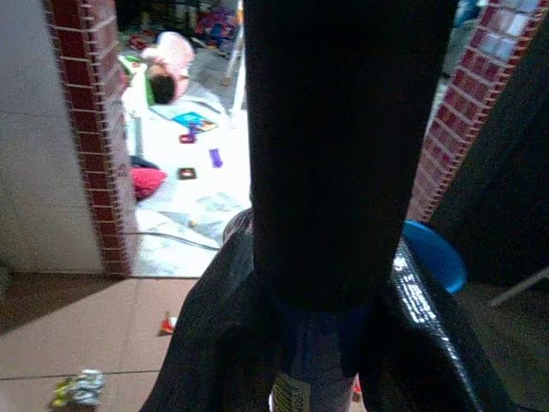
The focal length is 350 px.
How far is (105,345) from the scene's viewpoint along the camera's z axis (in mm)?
830

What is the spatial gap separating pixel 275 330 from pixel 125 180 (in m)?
0.908

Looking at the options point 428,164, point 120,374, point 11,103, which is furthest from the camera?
point 428,164

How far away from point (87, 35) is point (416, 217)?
2.986 feet

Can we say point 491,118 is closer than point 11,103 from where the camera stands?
No

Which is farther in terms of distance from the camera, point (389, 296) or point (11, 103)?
point (11, 103)

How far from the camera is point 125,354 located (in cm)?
82.2

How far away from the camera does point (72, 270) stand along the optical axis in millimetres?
946

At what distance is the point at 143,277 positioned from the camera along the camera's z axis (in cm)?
98.2

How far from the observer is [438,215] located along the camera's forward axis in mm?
977

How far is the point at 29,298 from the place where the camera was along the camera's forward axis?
881 millimetres

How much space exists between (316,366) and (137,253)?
106.6 centimetres

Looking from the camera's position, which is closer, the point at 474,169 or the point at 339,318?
the point at 339,318

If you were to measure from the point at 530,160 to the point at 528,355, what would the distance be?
0.541m

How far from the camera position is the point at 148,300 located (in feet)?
3.060

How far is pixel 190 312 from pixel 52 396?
0.908 metres

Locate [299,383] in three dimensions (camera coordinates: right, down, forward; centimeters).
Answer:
(0.5, 3.8, 7.3)

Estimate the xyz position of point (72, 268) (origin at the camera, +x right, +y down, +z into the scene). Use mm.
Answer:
(-553, 183, 940)

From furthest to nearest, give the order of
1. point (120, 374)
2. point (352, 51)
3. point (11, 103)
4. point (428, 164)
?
point (428, 164), point (120, 374), point (11, 103), point (352, 51)

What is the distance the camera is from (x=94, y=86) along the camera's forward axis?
0.656m

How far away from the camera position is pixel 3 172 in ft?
2.485

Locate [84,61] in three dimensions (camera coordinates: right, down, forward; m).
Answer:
(-0.347, -0.252, 0.627)

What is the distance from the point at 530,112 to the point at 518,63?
130 millimetres
